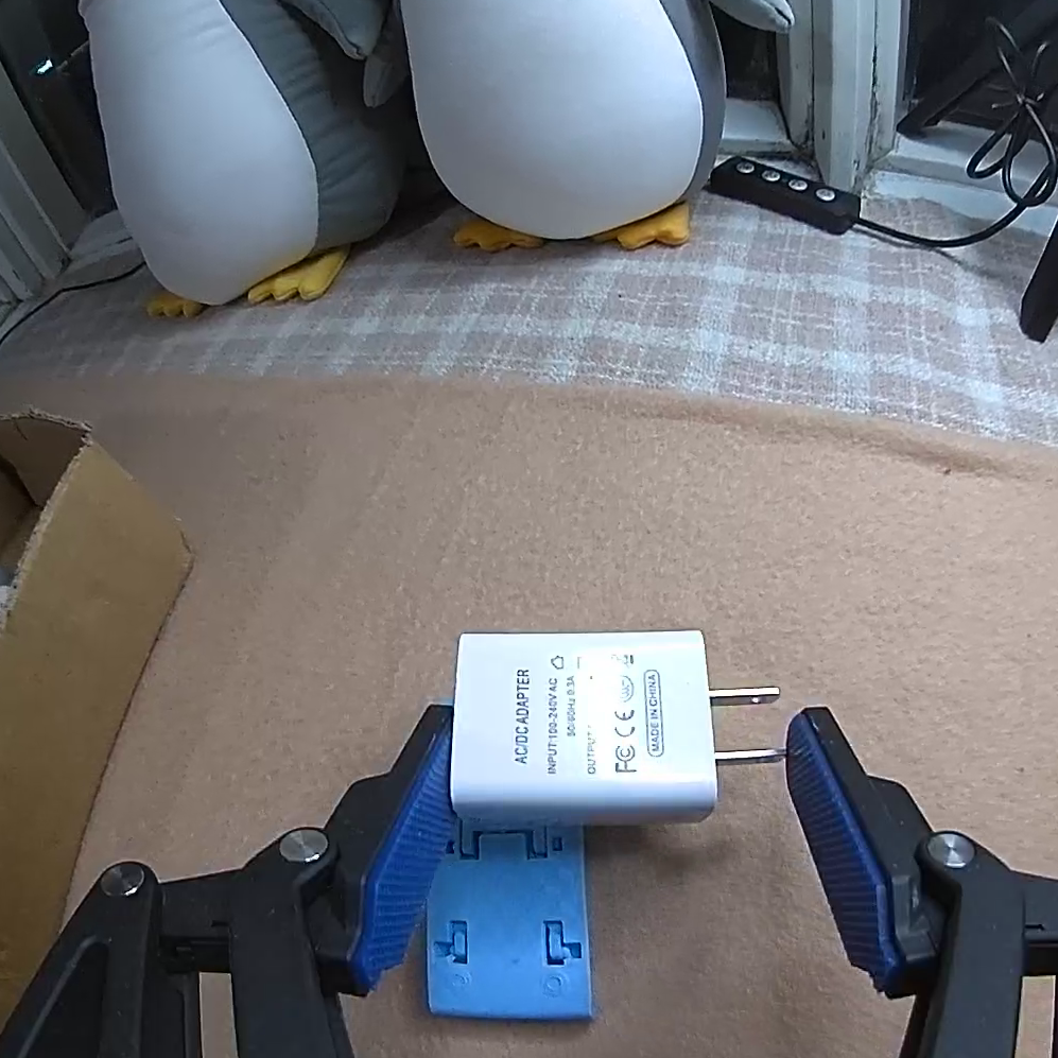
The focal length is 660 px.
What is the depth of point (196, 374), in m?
0.261
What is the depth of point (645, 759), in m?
0.106
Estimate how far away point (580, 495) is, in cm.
18.7
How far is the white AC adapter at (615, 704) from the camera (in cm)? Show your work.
Actual span ≈ 3.4 cm
Edges: (615, 633), (617, 823)
Span in the image = √((617 - 615)² + (823 - 633)²) = 190 px
Depth = focal length × actual span / span in the image = 660 × 3.4 / 190 = 11.8 cm
